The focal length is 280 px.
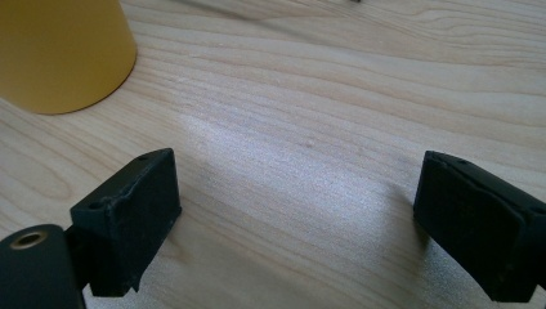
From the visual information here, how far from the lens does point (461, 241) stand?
0.07 metres

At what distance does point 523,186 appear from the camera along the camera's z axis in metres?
0.10

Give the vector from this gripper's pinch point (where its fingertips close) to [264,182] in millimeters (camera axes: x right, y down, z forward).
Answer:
(-12, 4, -7)

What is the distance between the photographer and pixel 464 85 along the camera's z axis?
0.13m

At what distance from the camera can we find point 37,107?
0.11m

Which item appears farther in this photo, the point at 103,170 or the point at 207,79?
the point at 207,79

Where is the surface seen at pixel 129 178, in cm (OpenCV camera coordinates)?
(-3.5, 0.6, 6.8)

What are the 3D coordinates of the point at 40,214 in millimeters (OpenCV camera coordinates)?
(-83, 22, 100)

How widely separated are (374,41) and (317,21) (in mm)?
31

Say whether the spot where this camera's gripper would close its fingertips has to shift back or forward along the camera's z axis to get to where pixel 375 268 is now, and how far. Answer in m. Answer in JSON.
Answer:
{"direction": "back", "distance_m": 0.021}

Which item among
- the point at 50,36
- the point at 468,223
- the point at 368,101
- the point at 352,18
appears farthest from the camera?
the point at 352,18

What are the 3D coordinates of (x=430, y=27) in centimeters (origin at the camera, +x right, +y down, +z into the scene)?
(8.1, -6.5, 14.3)

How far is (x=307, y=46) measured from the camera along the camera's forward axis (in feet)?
0.45

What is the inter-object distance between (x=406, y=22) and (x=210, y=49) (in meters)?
0.10

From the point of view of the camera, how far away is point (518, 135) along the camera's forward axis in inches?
4.48

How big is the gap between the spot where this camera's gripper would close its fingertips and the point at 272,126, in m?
0.02

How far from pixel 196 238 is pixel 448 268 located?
0.278 ft

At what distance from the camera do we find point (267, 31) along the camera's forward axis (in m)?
0.14

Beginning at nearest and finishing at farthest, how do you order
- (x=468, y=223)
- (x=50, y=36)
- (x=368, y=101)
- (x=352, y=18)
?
(x=468, y=223) < (x=50, y=36) < (x=368, y=101) < (x=352, y=18)

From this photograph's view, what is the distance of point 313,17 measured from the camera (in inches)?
5.75

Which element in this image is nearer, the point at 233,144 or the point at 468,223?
the point at 468,223

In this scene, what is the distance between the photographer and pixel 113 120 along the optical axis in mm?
118

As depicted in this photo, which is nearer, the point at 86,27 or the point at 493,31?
the point at 86,27

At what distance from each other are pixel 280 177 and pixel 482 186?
6.2 centimetres

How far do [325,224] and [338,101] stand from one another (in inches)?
2.14

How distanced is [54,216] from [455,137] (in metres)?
0.16

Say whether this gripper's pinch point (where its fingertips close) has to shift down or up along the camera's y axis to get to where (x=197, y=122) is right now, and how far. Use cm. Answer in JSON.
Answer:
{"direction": "up", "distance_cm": 2.0}
